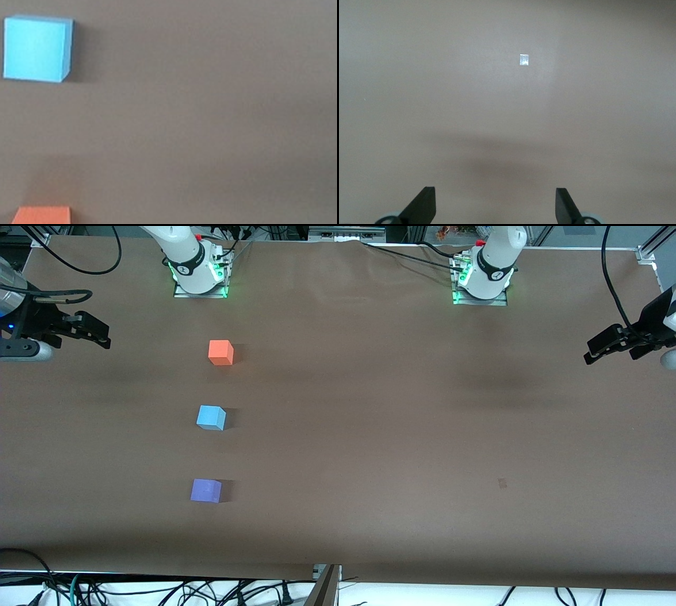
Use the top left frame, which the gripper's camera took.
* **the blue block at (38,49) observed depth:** 0.525 metres
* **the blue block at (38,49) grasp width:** 0.067 metres
